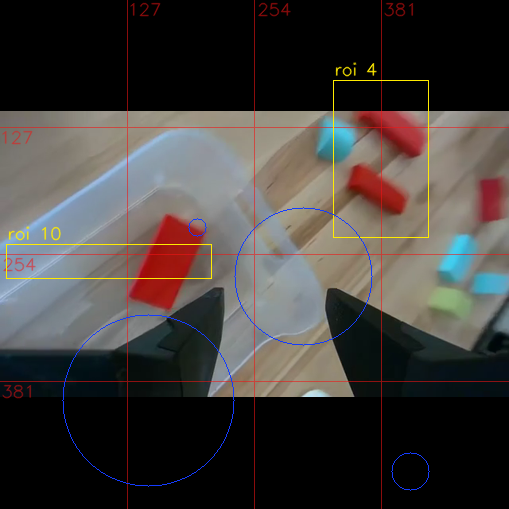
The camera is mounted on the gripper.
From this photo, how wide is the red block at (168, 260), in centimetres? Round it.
3 centimetres

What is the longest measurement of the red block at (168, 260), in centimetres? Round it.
6 centimetres

